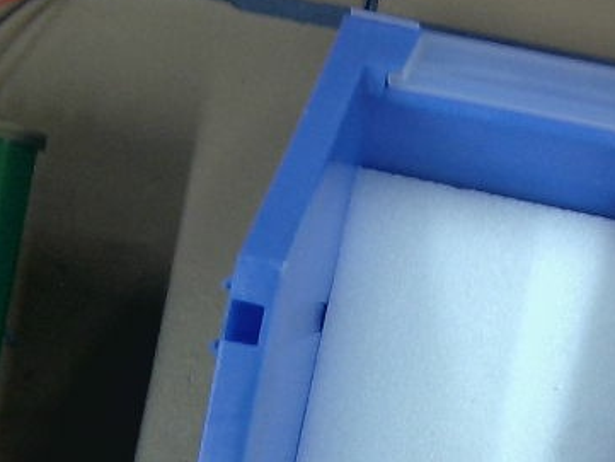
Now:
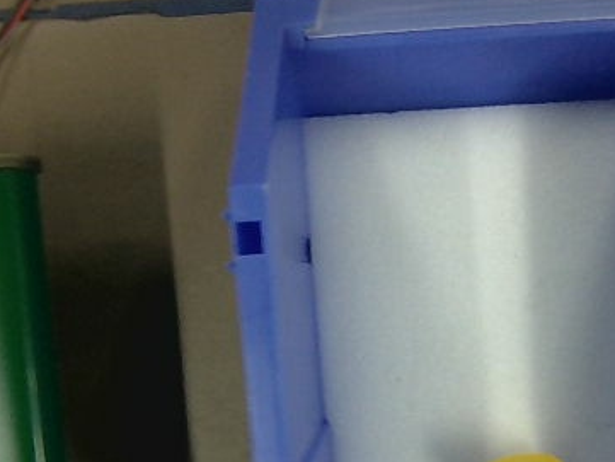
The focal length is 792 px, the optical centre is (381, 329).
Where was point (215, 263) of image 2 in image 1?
[215, 295]
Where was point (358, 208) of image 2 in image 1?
[392, 284]
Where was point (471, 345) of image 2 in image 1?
out of view
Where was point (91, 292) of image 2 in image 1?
[69, 289]
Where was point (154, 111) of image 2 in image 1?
[196, 109]
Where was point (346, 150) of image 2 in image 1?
[397, 216]
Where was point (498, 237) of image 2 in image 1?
[541, 362]
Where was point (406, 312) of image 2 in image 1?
[413, 416]
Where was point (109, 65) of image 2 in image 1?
[161, 45]
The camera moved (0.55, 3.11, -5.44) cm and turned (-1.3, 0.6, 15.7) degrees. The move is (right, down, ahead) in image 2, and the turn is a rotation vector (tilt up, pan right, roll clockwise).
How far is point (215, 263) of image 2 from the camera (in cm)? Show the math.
Same point in image 1: (215, 295)
Lens distortion: small
Corrected for the turn = (215, 295) rotated by (1.3, -0.6, -15.7) degrees = (201, 325)
Parallax in y = 325 - 263 = 62 px
Pixels from centre = 325 - 329 = -4 px
Depth = (focal length * move down - pixels from centre * move ahead) / parallax = (792 * 3.11 - (-4) * (-5.44)) / 62 = (2463.12 - 21.76) / 62 = 2441.36 / 62 = 39.4 cm
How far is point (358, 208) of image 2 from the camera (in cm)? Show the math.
Same point in image 1: (392, 284)
Lens distortion: small
Corrected for the turn = (392, 284) rotated by (1.3, -0.6, -15.7) degrees = (369, 266)
Parallax in y = 266 - 208 = 58 px
Pixels from centre = 266 - 329 = -63 px
Depth = (focal length * move down - pixels from centre * move ahead) / parallax = (792 * 3.11 - (-63) * (-5.44)) / 58 = (2463.12 - 342.72) / 58 = 2120.4 / 58 = 36.6 cm
